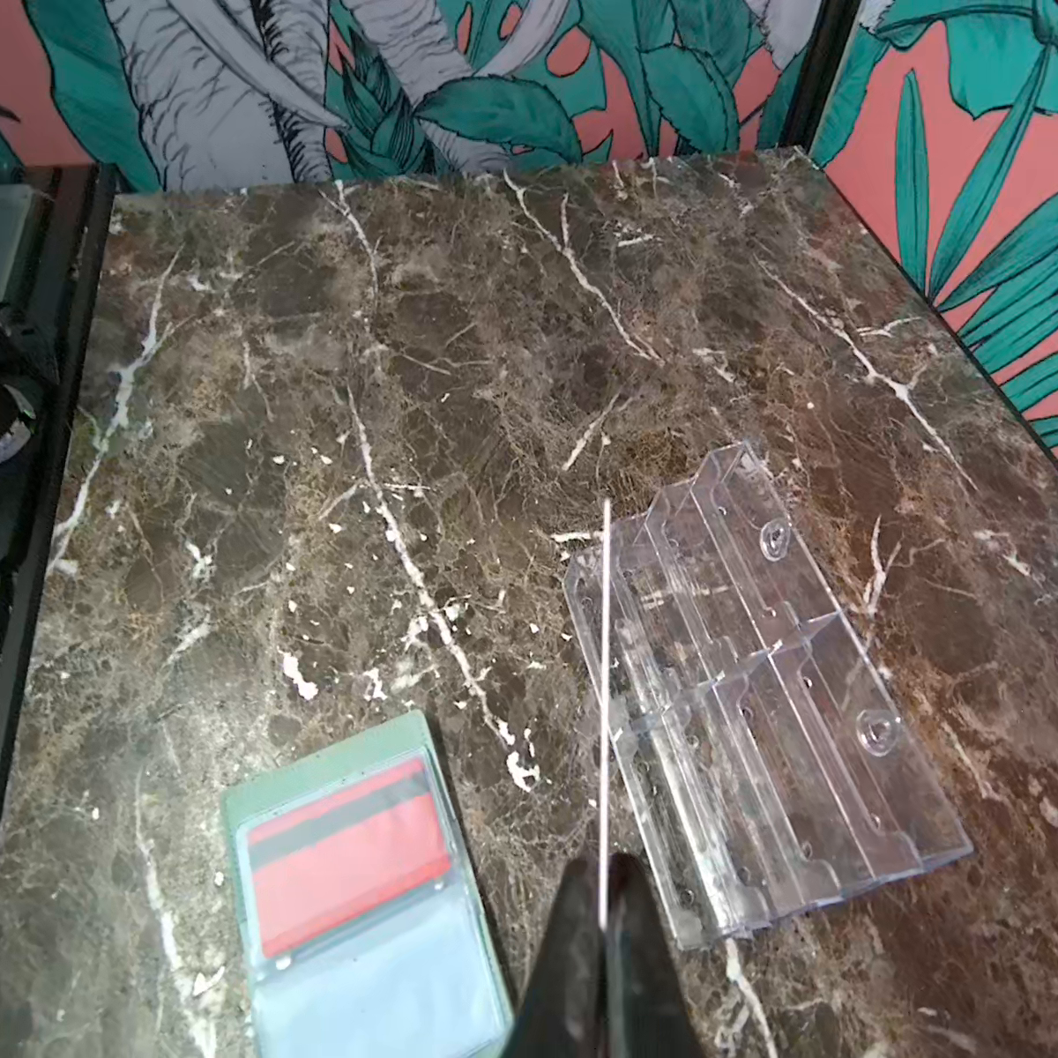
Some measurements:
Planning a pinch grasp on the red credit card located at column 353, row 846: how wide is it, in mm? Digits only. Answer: 55
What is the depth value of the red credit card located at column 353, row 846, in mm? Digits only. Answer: 289
